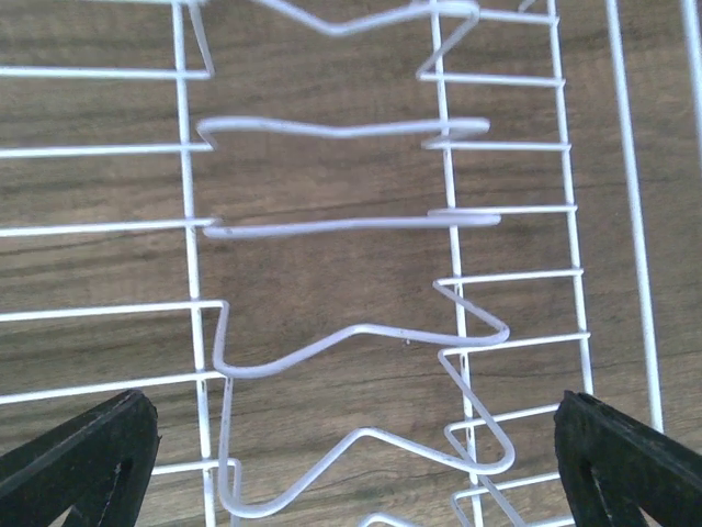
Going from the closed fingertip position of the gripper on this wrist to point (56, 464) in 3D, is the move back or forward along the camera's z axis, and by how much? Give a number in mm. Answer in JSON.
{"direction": "back", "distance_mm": 30}

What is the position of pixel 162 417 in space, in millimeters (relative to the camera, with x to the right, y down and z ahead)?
(-78, 65, 178)

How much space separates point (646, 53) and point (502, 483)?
24.7 centimetres

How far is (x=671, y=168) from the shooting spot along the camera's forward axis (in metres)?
0.242

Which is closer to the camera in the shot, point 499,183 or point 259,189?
point 259,189

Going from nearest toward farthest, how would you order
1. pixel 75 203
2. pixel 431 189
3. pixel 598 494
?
pixel 598 494 < pixel 75 203 < pixel 431 189

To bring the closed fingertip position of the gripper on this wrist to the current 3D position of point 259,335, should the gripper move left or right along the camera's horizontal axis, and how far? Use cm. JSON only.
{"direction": "left", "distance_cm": 4.1}

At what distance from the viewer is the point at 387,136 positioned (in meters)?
0.207

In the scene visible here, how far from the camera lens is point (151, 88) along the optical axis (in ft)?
0.610

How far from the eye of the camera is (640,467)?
6.7cm

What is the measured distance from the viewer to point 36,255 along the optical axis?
0.565 feet

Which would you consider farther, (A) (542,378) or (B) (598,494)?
(A) (542,378)

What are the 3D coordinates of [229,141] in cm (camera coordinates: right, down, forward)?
(-5.4, -5.5, 19.2)

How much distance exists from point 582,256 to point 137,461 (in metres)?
0.222

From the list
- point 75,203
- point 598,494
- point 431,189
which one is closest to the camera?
point 598,494

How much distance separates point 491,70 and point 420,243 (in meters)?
0.100

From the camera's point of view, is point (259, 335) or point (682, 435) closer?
point (259, 335)

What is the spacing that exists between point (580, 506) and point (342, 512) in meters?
0.134

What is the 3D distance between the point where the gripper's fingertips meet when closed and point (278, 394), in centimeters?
10.2

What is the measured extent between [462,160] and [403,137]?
0.107ft

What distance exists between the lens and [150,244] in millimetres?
182

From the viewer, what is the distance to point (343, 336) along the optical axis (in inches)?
7.45

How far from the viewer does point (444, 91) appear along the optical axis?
21.2 centimetres

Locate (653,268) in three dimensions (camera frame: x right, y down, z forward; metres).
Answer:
(0.168, 0.003, 0.234)

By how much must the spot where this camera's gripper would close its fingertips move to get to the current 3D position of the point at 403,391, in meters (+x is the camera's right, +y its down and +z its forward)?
(0.024, 0.026, 0.105)

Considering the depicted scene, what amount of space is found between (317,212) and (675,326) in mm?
207

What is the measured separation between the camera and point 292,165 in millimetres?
197
